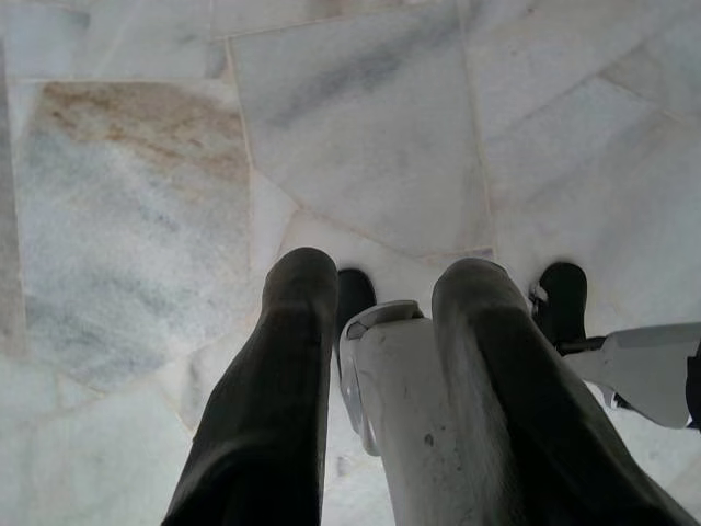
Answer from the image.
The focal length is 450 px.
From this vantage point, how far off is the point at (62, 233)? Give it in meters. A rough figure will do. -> 0.61 m
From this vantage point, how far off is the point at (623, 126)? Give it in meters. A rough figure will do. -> 0.63 m
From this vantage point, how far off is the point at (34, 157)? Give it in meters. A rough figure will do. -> 0.60 m
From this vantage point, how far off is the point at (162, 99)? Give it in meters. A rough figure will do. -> 0.60 m
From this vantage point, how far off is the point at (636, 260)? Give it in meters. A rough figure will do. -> 0.65 m
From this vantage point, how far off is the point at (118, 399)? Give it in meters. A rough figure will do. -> 0.63 m
